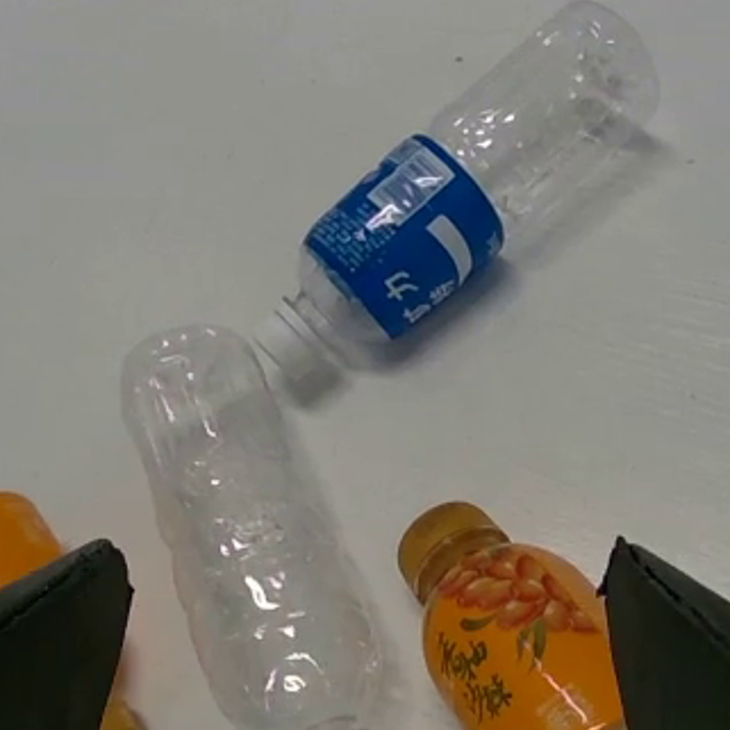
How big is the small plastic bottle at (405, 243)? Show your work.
Real span: about 22.0 cm
Edge pixels: (271, 356), (642, 44)
Span in pixels = sqrt((642 - 271)^2 + (356 - 44)^2) = 485 px
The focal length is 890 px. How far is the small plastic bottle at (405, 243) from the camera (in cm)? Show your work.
Distance = focal length * real span / span in pixels = 890 * 22.0 / 485 = 40.4 cm
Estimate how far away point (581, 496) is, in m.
0.352
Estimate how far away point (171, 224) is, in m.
0.502
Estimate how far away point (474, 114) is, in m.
0.389
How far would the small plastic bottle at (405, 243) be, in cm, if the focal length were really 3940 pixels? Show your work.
Distance = focal length * real span / span in pixels = 3940 * 22.0 / 485 = 178.7 cm
